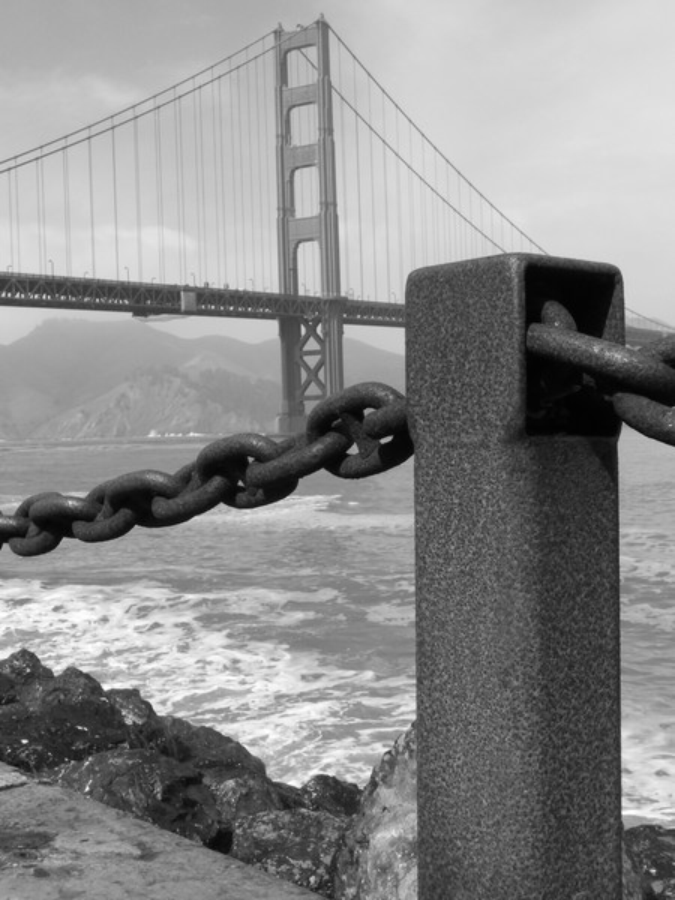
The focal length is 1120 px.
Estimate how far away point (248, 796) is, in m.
2.86
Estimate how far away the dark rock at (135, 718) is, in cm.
386.4
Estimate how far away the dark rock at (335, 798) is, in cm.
325.2
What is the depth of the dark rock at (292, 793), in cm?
304.9
